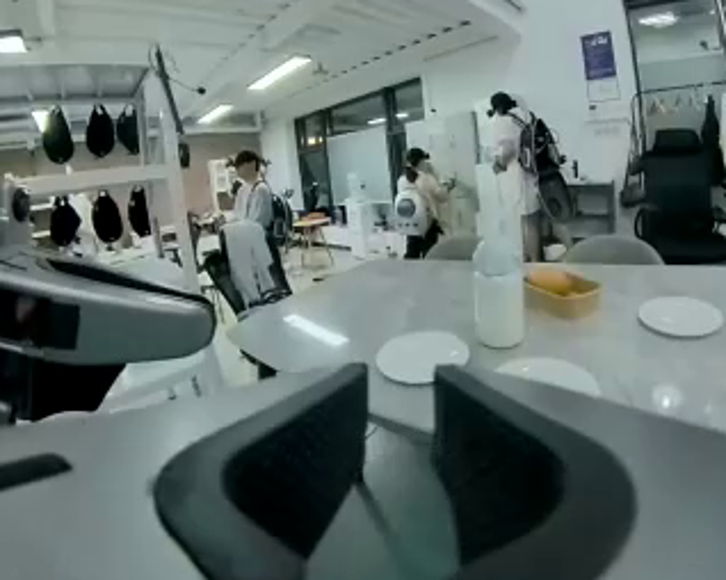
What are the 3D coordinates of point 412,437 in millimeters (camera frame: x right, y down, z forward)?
(60, 192, 447)

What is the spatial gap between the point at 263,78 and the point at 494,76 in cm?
249.5

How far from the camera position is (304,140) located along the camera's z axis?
16.182 ft

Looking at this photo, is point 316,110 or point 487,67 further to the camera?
point 316,110

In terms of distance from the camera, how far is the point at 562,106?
2.579 meters

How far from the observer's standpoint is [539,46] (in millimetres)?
2499

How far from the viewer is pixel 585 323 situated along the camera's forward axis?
57.1 centimetres

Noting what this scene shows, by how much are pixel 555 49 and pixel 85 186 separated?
3.652 meters

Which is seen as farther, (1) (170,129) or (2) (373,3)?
(2) (373,3)

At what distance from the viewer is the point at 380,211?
4.827 metres

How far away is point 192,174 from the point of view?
493.9 cm

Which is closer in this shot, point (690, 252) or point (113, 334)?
point (113, 334)

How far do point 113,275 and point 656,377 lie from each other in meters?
0.592

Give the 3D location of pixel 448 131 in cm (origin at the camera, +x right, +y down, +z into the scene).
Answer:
(87.6, -160.3, 318.4)

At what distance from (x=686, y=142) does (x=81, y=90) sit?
341.3 cm

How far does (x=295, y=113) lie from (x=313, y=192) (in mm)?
1335

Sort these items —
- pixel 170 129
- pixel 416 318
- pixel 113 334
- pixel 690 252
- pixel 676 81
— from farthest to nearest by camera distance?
pixel 676 81 > pixel 690 252 > pixel 170 129 > pixel 416 318 > pixel 113 334

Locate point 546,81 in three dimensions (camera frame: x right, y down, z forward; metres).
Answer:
(1.767, -1.928, 2.592)

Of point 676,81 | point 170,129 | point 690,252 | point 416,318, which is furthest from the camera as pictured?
point 676,81

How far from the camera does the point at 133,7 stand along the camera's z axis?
186.4 cm

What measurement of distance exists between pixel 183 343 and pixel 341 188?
523.6cm

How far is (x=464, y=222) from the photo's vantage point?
3.387 m

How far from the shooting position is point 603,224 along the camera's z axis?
2640mm
